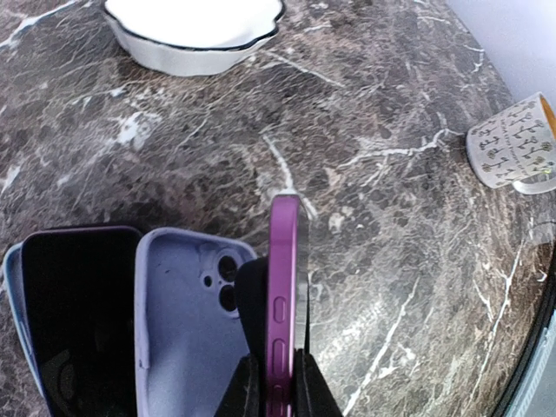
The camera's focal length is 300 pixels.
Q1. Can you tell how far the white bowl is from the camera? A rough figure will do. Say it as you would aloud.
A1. sixteen centimetres

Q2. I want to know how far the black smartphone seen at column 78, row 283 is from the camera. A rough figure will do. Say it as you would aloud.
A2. twelve centimetres

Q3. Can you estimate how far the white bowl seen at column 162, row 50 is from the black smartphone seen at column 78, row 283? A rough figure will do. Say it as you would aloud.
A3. fourteen centimetres

